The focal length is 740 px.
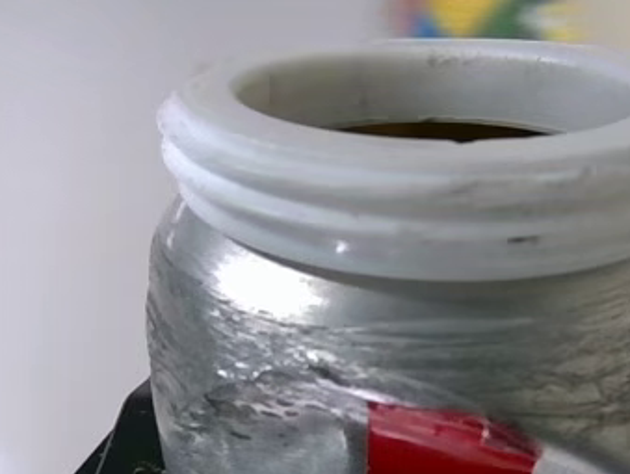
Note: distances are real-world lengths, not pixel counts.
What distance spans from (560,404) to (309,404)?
0.019 metres

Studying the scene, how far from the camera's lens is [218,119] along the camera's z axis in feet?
0.190

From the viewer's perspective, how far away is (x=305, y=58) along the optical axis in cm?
6.9

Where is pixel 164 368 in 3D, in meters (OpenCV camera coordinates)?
(-0.013, 0.011, 0.061)

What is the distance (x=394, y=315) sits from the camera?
53mm

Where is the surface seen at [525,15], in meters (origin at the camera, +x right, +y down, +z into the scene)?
(0.096, -0.100, 0.344)

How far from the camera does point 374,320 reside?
53 mm

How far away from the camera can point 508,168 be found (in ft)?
0.167

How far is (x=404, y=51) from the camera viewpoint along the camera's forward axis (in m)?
0.071

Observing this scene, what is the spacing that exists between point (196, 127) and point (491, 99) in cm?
3.0

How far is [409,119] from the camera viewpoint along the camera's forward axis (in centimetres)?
7.3

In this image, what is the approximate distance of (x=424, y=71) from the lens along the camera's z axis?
7.2 cm

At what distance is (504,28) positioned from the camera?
1.151 ft

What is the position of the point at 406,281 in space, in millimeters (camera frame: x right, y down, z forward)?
(6, 3, 52)
